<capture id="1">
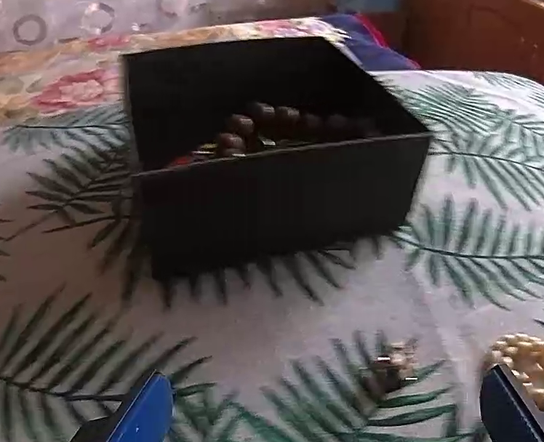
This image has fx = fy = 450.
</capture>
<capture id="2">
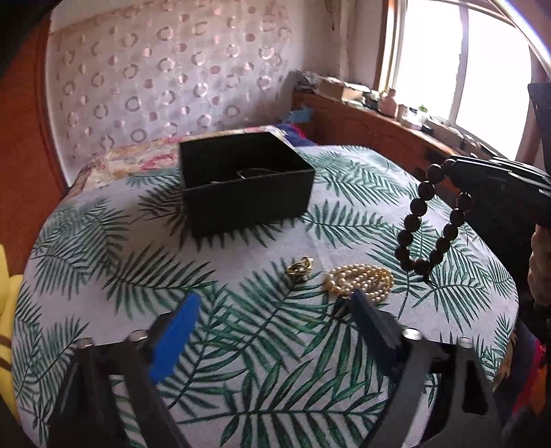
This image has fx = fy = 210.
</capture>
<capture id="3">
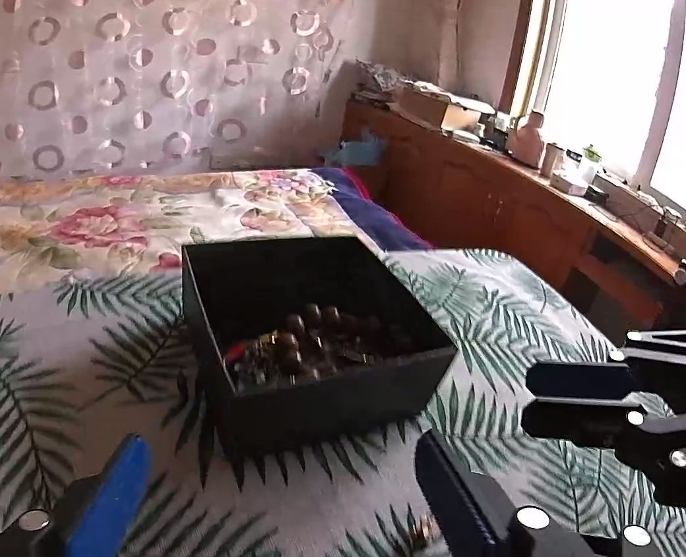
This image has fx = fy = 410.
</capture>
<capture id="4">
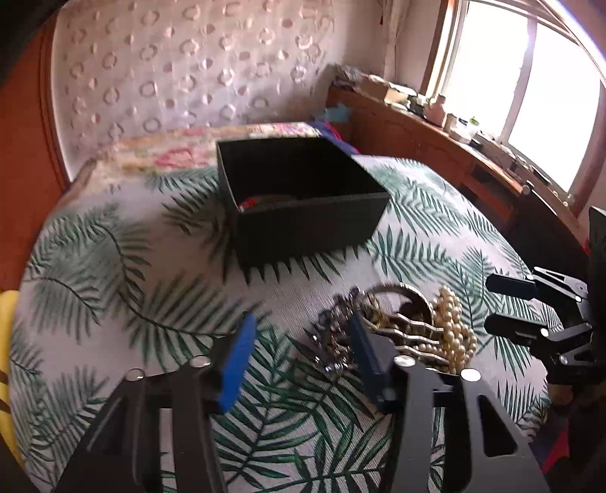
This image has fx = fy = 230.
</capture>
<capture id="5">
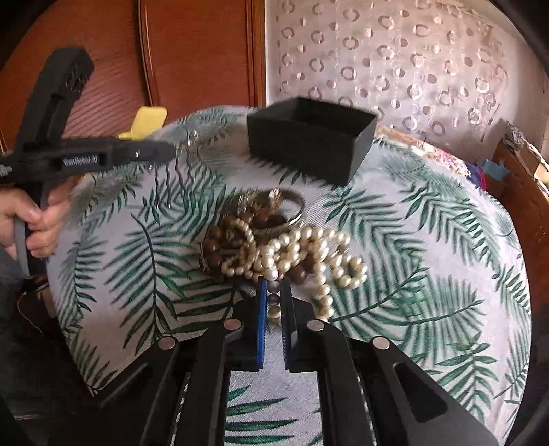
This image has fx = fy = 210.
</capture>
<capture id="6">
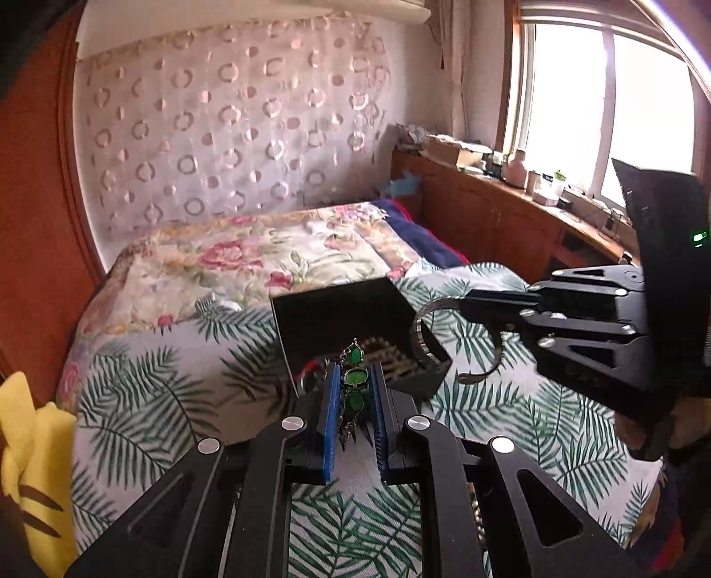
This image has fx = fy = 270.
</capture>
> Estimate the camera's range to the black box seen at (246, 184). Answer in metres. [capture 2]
0.176 m
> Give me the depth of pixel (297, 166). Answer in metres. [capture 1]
0.168 m
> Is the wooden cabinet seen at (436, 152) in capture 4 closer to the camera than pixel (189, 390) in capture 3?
nope
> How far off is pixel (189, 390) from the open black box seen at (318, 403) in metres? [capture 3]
0.085 m
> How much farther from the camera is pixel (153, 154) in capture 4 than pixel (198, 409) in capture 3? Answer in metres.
0.663 m
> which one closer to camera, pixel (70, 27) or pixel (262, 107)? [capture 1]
pixel (262, 107)
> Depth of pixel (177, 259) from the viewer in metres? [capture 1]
0.181 m
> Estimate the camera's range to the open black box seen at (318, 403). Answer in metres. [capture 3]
0.180 m
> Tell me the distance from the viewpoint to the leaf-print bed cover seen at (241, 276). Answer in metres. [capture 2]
0.171 m
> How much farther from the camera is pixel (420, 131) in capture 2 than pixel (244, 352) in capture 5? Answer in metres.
1.033 m
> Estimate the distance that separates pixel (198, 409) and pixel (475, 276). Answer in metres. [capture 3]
0.324 m
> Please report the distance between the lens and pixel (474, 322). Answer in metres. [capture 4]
0.172 m
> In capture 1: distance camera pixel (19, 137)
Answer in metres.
0.280 m
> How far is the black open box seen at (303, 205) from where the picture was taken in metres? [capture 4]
0.150 m
